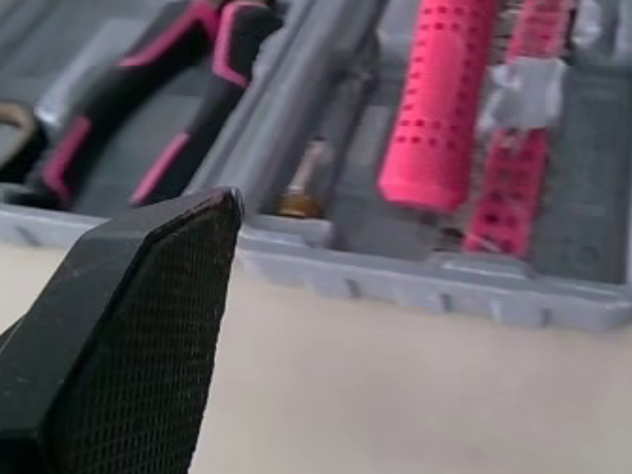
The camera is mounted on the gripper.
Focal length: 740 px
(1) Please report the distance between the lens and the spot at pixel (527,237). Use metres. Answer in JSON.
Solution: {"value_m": 0.188}
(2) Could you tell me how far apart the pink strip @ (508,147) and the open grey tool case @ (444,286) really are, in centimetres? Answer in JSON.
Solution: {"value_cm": 5.1}
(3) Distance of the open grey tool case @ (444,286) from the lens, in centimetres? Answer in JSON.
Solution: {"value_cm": 17.9}
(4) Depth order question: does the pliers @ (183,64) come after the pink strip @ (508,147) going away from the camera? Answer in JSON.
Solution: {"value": true}
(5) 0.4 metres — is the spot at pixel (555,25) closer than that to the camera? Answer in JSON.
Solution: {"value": true}
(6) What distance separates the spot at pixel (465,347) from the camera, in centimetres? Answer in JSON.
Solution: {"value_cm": 18.8}
